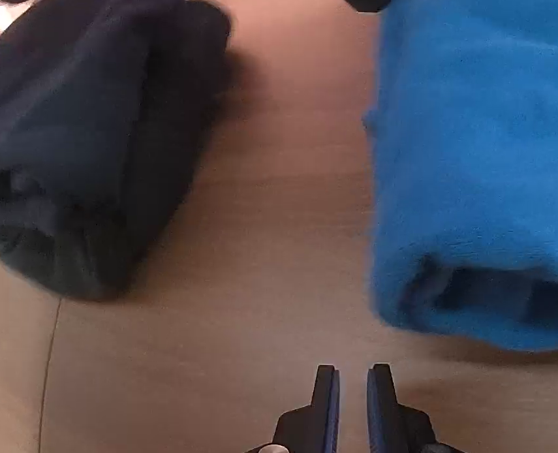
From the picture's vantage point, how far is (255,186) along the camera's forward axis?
0.196 metres

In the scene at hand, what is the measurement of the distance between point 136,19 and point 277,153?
0.339ft

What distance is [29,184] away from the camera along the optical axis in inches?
5.37

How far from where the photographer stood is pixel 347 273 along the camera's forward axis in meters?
0.157

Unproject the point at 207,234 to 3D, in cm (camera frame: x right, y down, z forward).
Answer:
(-3.5, 0.3, 19.6)

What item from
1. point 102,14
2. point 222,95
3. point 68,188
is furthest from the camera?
point 222,95

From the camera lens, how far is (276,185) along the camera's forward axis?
7.51 inches

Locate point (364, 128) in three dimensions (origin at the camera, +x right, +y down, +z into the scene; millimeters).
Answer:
(39, -47, 184)

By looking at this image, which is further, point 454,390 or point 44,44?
point 44,44

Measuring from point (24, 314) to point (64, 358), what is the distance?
2.71 inches

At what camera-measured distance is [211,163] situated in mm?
216

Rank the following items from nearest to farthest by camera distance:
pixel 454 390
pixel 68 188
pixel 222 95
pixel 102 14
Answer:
pixel 454 390, pixel 68 188, pixel 102 14, pixel 222 95

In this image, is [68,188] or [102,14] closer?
[68,188]

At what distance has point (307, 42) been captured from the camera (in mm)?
233

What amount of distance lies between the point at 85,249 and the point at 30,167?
0.166ft

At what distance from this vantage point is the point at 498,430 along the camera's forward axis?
0.108m

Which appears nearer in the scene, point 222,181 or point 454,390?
point 454,390

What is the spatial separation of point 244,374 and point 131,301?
3.16 inches

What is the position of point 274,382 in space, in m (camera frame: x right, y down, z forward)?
(-0.003, 0.061, 0.150)

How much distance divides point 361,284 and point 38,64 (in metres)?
0.193

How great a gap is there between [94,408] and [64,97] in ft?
0.508

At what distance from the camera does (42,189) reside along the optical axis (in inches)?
5.49

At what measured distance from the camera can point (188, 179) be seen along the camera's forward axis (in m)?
0.218
